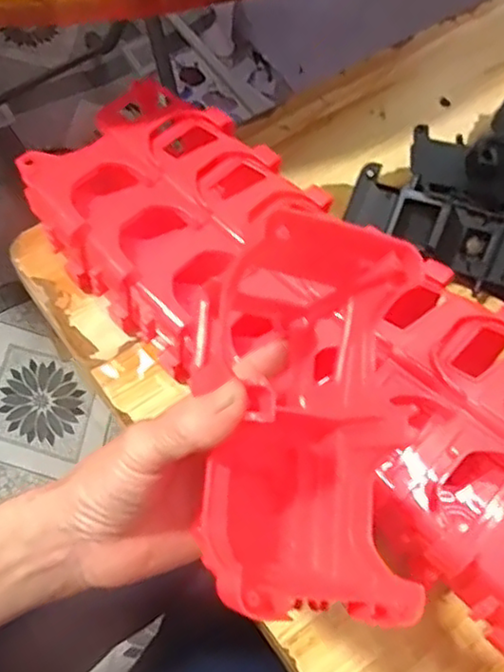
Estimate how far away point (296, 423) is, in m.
0.24
